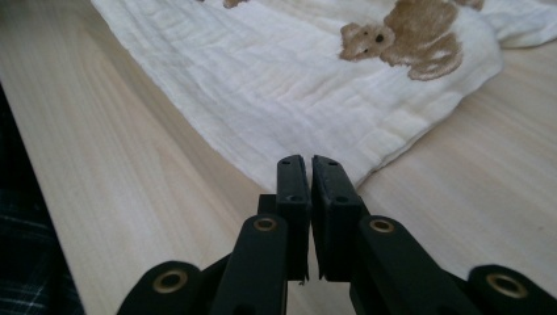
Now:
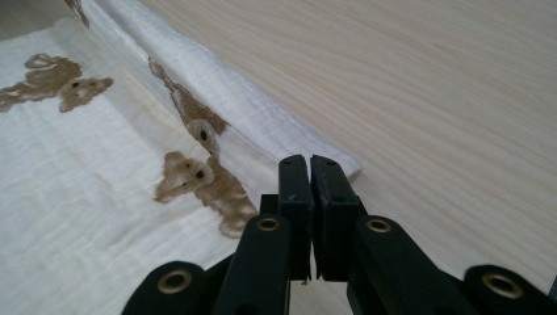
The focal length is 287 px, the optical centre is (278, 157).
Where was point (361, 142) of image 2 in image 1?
[547, 14]
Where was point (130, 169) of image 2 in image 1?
[311, 42]
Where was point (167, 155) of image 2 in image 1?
[343, 29]
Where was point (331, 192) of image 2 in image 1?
on the gripper
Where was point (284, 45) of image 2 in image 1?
out of view
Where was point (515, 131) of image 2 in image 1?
out of view
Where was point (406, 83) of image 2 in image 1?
out of view
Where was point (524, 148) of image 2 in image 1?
out of view
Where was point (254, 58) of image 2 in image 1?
out of view
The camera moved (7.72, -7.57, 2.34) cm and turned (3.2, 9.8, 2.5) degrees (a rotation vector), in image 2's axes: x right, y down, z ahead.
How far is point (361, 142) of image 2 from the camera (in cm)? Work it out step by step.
Same point in image 1: (547, 14)
Lens distortion: small
Corrected for the turn = (547, 14) rotated by (-3.2, -9.8, -2.5) degrees = (457, 41)
Disparity in y = 41 - 142 = -101 px
Pixels from centre = 41 - 157 = -116 px
Depth = (focal length × move down - pixels from centre × move ahead) / disparity = (287 × (-7.57) - (-116) × 2.34) / (-101) = (-2172.59 - (-271.44)) / (-101) = -1901.15 / (-101) = 18.8 cm
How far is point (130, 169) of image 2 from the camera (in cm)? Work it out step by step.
Same point in image 1: (311, 42)
Lens distortion: small
Corrected for the turn = (311, 42) rotated by (-3.2, -9.8, -2.5) degrees = (257, 60)
Disparity in x = 257 - 130 = 127 px
Pixels from centre = 257 - 278 = -21 px
Depth = (focal length × move right - pixels from centre × move ahead) / disparity = (287 × 7.72 - (-21) × 2.34) / 127 = (2215.64 - (-49.14)) / 127 = 2264.78 / 127 = 17.8 cm
